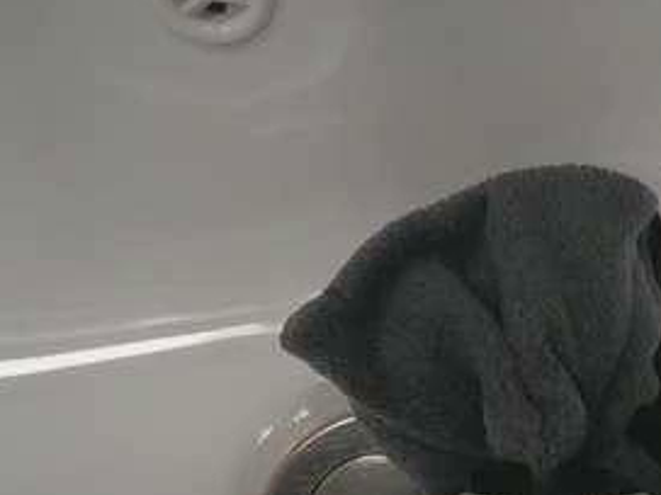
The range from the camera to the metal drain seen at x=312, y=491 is 25.1 cm.
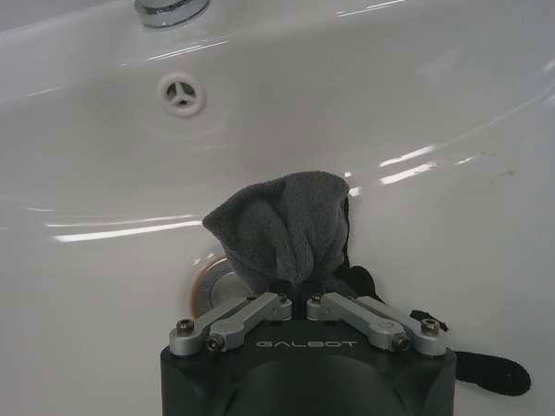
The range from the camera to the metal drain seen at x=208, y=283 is 25.5 cm.
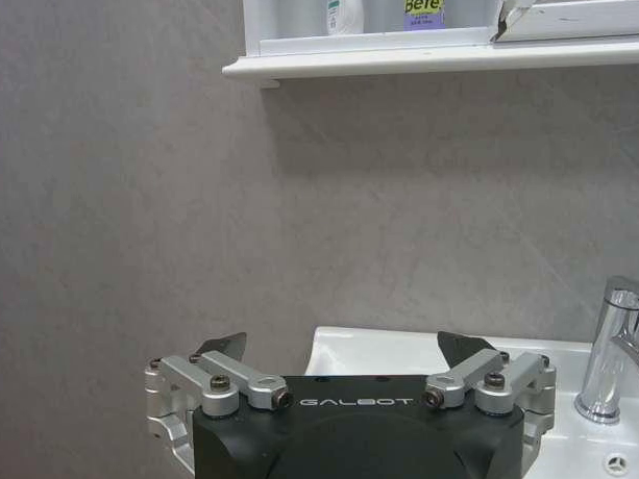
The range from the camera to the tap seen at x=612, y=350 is 48.6 cm.
